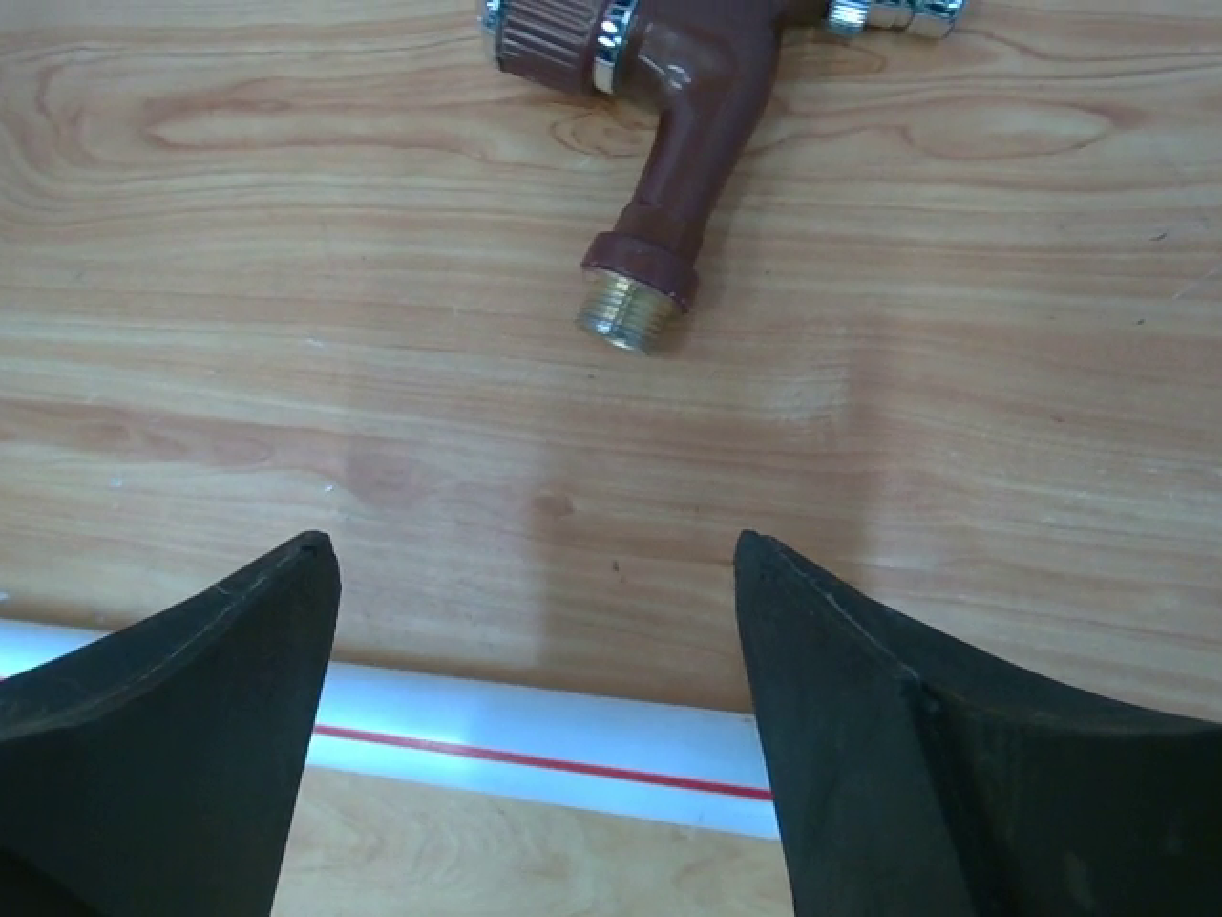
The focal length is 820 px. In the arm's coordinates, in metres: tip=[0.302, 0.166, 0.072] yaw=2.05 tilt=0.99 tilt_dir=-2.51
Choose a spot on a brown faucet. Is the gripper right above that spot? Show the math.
Brown faucet: pixel (678, 56)
Spot straight below the gripper: (573, 547)
Error right in the image ~ 0.031 m
Error up in the image ~ 0.108 m
Image right, in the arm's axes = (cos(yaw), sin(yaw)) = (cos(2.05), sin(2.05)) = (-0.461, 0.887)
Image up, in the arm's axes = (-sin(yaw), cos(yaw)) = (-0.887, -0.461)
Move = error right * image right + error up * image up = 0.031 * (-0.461, 0.887) + 0.108 * (-0.887, -0.461) = (-0.110, -0.022) m
Target = tip + move = (0.302, 0.166) + (-0.110, -0.022) = (0.192, 0.144) m
Distance to move = sqrt((-0.110)**2 + (-0.022)**2) = 0.112 m
Lined up (within 0.02 m)? 0.112 >= 0.02, so no
